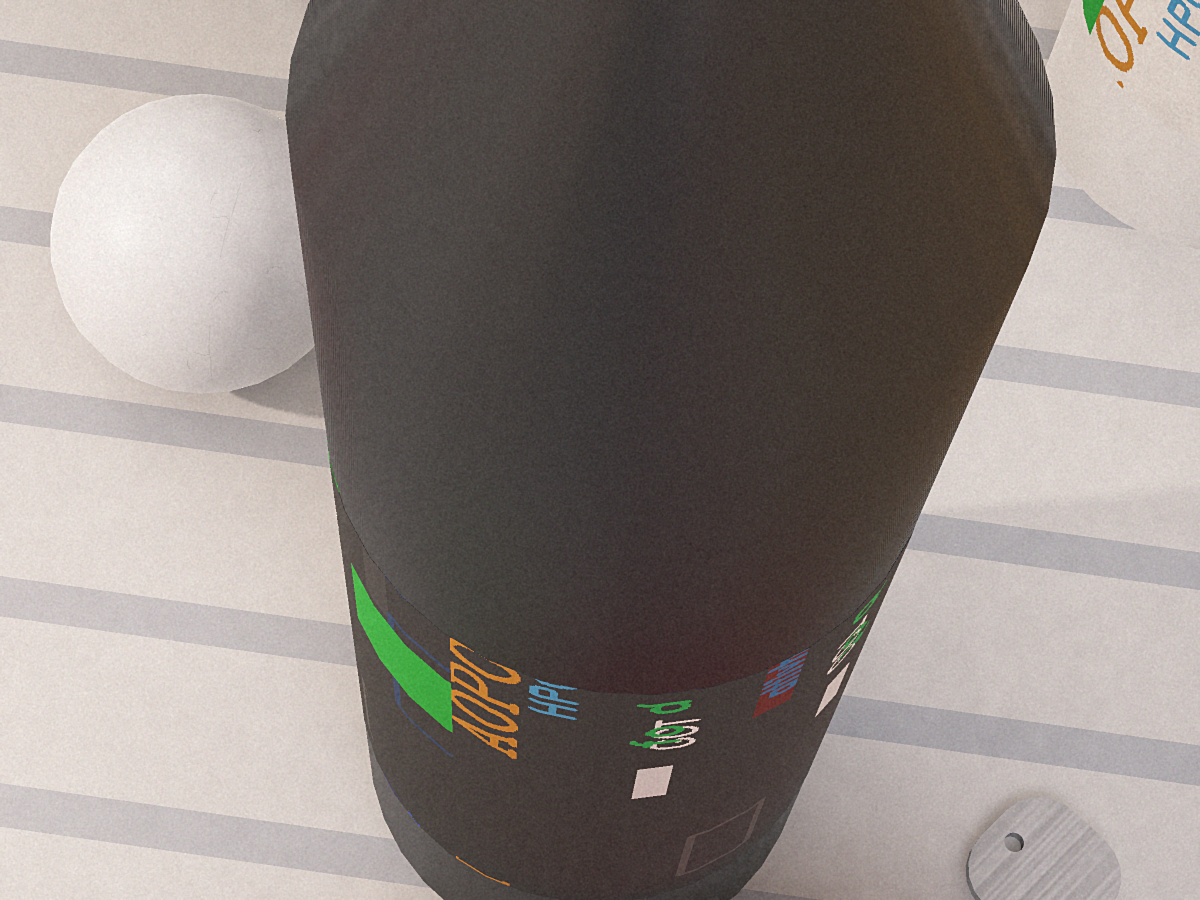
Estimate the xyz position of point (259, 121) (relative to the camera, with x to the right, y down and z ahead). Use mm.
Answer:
(-69, -66, 472)

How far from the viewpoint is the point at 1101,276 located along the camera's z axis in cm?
52.9

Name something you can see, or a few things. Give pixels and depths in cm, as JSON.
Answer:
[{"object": "ball", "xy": [186, 245], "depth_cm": 45.5}]

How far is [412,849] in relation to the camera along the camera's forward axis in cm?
45.1

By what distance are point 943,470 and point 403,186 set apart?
0.28 m

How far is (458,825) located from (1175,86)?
8.61 inches

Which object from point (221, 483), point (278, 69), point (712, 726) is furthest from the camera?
point (278, 69)

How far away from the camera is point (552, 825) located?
1.248 ft

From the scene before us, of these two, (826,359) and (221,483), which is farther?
(221,483)

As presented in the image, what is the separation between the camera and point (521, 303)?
0.24 m

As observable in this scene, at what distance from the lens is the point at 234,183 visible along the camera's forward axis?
459 mm

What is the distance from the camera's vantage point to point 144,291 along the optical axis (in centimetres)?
45.8

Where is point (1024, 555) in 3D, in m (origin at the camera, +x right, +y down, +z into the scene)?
(0.091, 0.023, 0.499)

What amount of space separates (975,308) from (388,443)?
0.07 meters

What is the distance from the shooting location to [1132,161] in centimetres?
51.7

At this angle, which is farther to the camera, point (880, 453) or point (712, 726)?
point (712, 726)

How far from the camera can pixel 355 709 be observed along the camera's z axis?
18.80 inches

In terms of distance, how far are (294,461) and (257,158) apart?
0.232ft
